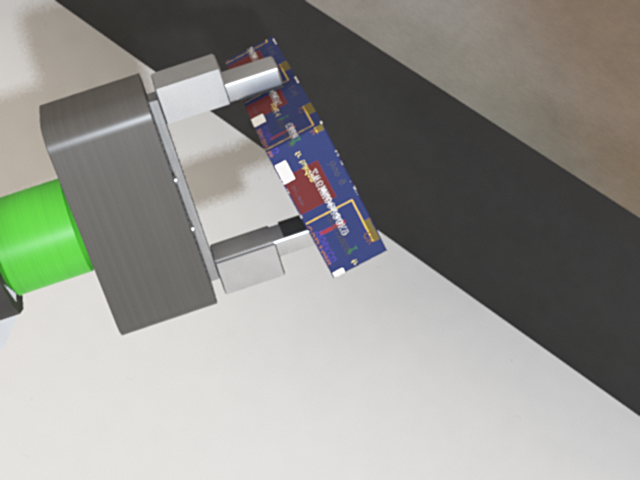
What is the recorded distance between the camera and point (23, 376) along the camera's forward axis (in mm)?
1104

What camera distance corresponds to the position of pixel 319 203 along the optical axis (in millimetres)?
765

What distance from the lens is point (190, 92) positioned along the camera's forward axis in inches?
31.22

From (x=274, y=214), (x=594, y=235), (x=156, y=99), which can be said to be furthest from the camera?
(x=274, y=214)

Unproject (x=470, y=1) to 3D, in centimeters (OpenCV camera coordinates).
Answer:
(24.9, -39.5, 225.3)

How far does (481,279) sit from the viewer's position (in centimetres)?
109.2

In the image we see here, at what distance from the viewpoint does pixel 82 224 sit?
0.799 metres

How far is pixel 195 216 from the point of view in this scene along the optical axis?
0.835m

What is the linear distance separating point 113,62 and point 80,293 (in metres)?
0.243

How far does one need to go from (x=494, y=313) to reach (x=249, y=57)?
14.00 inches

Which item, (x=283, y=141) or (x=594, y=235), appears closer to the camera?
(x=283, y=141)

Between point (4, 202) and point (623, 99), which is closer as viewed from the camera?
point (4, 202)

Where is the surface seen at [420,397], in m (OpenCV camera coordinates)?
(0.080, 0.125, 1.083)

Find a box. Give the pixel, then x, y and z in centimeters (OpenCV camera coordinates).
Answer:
(310,167), at (-0.5, -4.0, 75.4)

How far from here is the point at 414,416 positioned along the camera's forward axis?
107.5cm

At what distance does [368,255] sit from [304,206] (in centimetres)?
5.1

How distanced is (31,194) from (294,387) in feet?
1.150

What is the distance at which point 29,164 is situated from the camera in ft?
3.967
